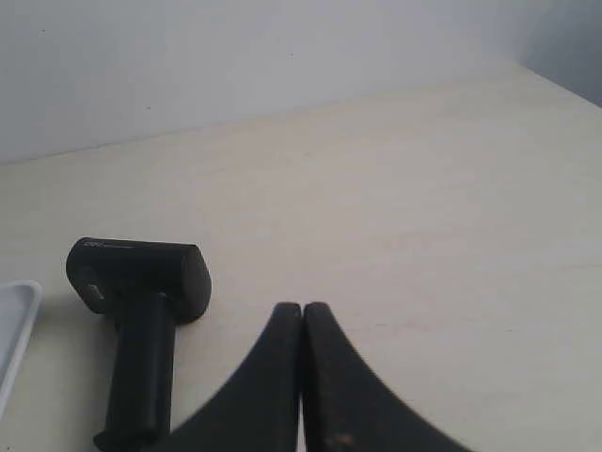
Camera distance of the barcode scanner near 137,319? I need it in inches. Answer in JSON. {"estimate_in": 12.7}
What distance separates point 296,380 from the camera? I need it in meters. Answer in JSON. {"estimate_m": 0.093}
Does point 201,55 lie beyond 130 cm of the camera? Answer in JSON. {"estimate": false}
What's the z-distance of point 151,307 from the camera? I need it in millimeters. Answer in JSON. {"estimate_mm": 329}
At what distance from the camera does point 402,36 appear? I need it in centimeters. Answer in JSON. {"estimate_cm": 66.1}
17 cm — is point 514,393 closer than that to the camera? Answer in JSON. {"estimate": false}
